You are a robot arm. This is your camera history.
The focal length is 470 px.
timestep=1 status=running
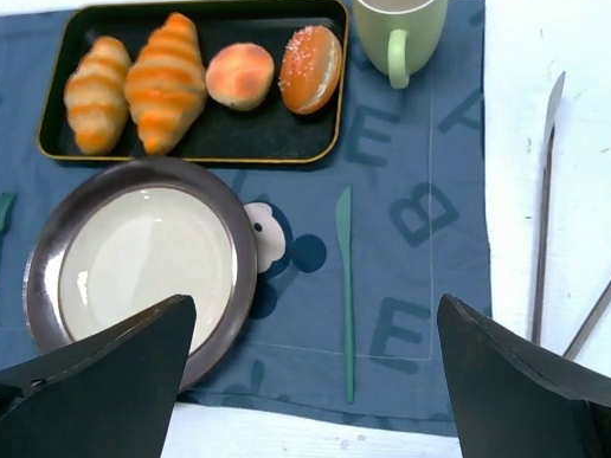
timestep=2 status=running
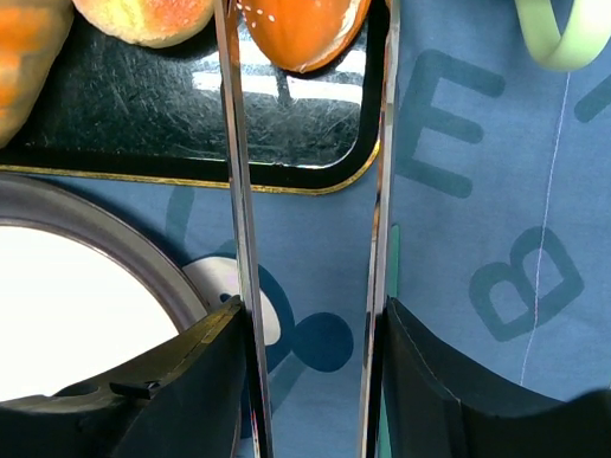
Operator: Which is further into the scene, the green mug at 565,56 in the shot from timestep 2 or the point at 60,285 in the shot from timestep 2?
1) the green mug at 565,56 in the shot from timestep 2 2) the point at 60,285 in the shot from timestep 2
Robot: 2)
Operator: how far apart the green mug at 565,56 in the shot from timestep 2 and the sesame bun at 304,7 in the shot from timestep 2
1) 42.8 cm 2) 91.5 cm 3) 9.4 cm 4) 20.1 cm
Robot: 3)
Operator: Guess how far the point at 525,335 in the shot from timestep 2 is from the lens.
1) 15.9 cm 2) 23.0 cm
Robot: 2)
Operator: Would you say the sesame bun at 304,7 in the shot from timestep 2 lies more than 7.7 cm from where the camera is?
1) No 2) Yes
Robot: 2)
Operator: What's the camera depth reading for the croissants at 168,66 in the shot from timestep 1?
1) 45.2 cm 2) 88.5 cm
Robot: 1)
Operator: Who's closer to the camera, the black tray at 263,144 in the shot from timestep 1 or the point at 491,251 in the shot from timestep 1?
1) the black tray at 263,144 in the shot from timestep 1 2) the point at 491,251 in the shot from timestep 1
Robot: 2)
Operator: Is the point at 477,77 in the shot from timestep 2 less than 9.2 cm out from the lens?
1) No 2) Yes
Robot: 1)
